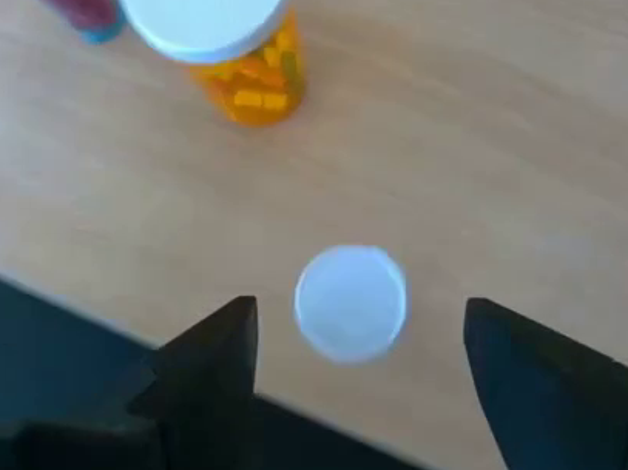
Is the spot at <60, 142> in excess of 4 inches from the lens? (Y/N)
Y.
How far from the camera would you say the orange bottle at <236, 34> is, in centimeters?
Approximately 12.4 centimeters.
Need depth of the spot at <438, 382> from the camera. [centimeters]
Approximately 17.6 centimeters.
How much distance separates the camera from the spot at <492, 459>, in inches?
Approximately 6.7 inches.
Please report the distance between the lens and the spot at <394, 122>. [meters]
Approximately 0.187 meters.
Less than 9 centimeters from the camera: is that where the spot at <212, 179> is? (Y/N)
N.
